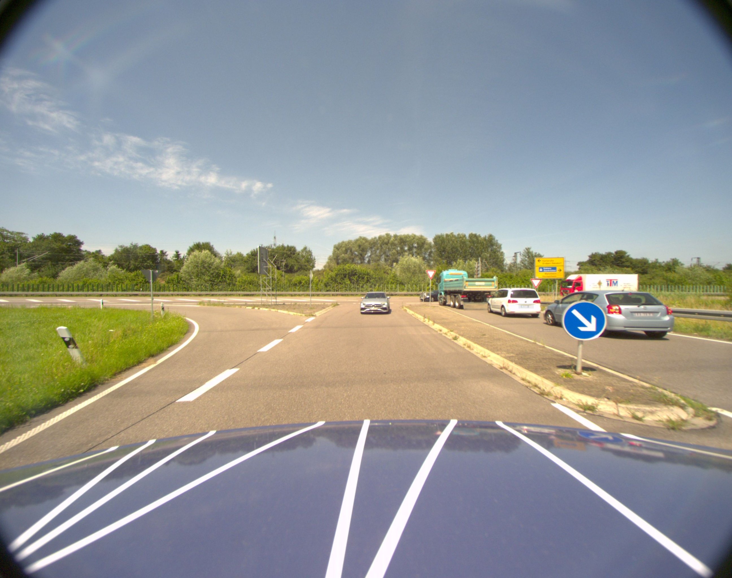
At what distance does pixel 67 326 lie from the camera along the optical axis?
45.1ft

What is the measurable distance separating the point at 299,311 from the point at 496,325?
41.4ft

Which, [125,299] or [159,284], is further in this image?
[159,284]

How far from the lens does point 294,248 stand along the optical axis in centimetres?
7548

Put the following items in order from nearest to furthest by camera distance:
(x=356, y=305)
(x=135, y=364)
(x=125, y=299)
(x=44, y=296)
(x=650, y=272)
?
1. (x=135, y=364)
2. (x=356, y=305)
3. (x=125, y=299)
4. (x=44, y=296)
5. (x=650, y=272)

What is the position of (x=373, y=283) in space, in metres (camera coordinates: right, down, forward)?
(0.97, -1.36, 43.72)

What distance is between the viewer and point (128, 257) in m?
69.0

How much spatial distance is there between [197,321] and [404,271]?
36046mm

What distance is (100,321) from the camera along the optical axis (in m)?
15.5

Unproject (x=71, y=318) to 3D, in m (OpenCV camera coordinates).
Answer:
(-19.41, 1.74, 16.88)

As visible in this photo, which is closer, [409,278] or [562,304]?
[562,304]

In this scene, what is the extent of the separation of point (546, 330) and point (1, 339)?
22.5 metres

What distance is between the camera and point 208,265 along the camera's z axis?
41.3m

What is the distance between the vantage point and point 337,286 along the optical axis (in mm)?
43198

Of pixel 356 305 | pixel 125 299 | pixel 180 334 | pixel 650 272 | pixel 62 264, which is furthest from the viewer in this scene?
pixel 650 272

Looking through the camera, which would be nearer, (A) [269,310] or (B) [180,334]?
(B) [180,334]

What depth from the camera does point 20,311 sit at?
20.9 meters

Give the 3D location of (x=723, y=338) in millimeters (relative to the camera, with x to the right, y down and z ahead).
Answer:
(10352, 1360, 7483)

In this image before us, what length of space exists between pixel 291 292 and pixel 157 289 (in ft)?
71.1

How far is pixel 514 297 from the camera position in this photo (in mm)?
14081

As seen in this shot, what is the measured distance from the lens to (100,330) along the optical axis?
11702 millimetres

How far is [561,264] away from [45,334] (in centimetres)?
3060

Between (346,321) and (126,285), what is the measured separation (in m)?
45.8
